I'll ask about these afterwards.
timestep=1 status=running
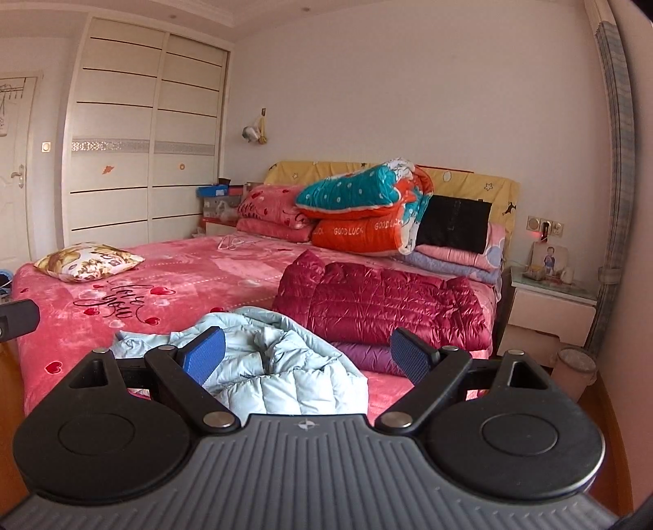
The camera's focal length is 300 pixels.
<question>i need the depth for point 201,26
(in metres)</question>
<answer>1.87 m</answer>
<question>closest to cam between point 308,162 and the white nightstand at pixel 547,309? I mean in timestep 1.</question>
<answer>the white nightstand at pixel 547,309</answer>
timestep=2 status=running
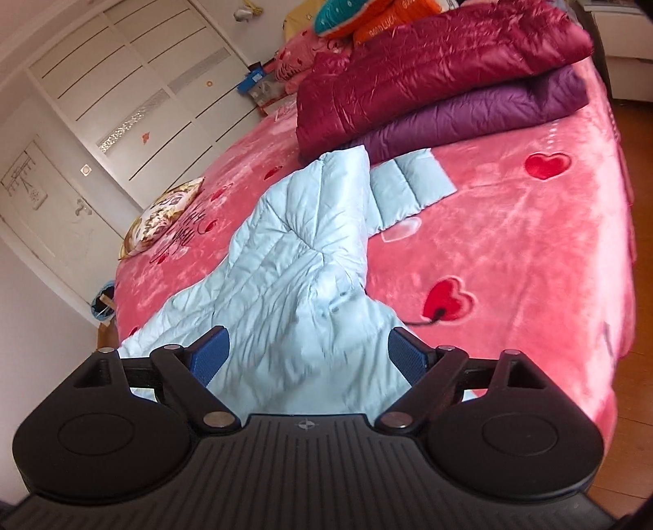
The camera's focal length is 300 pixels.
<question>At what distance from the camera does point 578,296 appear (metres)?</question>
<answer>0.12 m</answer>
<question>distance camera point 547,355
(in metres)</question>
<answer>0.11 m</answer>
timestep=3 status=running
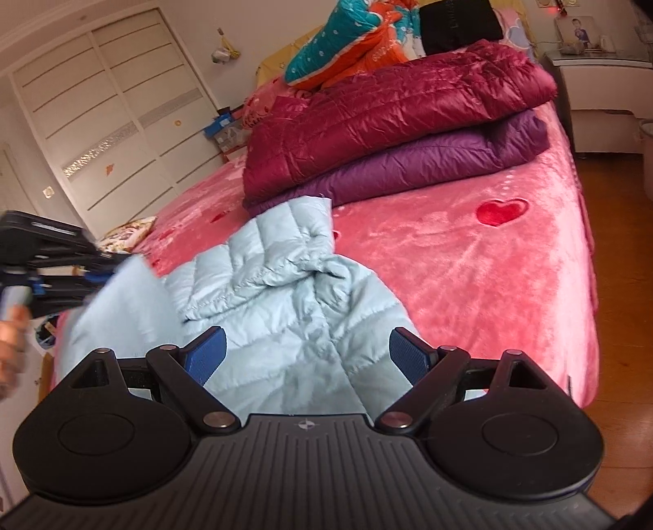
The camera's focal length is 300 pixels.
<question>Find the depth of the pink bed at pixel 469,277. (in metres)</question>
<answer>0.24 m</answer>
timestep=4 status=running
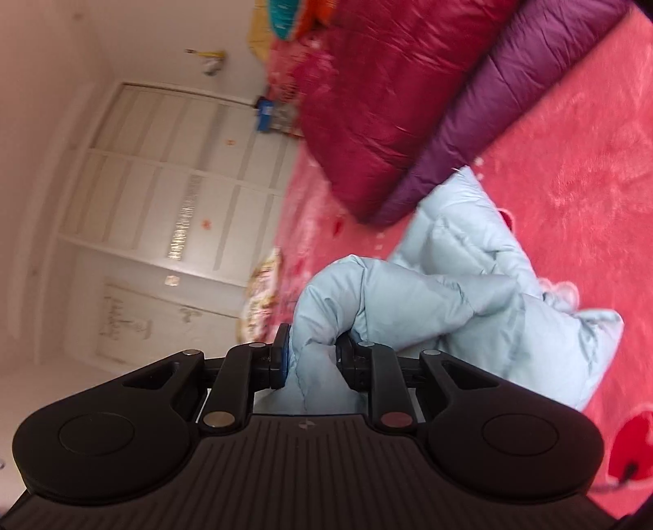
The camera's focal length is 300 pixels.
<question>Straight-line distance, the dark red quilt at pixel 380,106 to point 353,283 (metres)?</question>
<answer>0.23 m</answer>
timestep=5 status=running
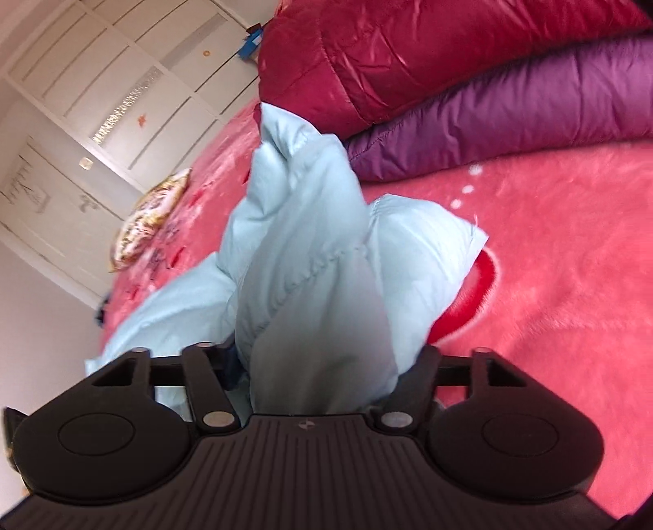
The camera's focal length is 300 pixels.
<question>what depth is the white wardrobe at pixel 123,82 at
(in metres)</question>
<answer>1.54 m</answer>
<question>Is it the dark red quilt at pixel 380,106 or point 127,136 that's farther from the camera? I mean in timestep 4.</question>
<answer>point 127,136</answer>
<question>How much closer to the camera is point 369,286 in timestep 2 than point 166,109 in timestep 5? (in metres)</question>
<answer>1.55 m</answer>
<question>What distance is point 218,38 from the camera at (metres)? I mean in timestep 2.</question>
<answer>1.89 m</answer>
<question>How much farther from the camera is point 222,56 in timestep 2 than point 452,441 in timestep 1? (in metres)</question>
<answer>1.97 m</answer>
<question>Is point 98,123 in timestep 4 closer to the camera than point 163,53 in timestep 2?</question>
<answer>nope</answer>
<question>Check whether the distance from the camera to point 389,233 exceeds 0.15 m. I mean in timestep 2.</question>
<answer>yep</answer>
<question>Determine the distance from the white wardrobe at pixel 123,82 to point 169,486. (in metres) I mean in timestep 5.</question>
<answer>2.58 m</answer>
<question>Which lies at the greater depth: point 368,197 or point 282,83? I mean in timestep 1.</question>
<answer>point 282,83</answer>
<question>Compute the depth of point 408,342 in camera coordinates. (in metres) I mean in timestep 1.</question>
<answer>0.12 m</answer>
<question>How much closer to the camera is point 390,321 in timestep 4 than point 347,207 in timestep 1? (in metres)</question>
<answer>1.20 m</answer>
